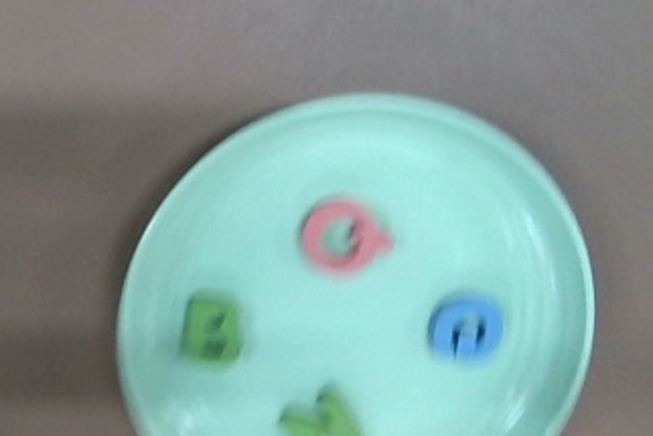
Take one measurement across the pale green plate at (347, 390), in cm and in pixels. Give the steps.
True size ~ 19.7 cm
Opposite edges: (118, 323), (593, 323)
Apparent size = 593 - 118 = 475 px
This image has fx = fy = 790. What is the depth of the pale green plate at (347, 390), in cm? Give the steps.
Distance from the camera = focal length * true size / apparent size = 790 * 19.7 / 475 = 32.8 cm
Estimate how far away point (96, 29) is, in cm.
31.2
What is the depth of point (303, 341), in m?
0.352
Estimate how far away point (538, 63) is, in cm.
31.6
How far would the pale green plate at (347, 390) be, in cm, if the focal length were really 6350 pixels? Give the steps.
Distance from the camera = focal length * true size / apparent size = 6350 * 19.7 / 475 = 263.4 cm
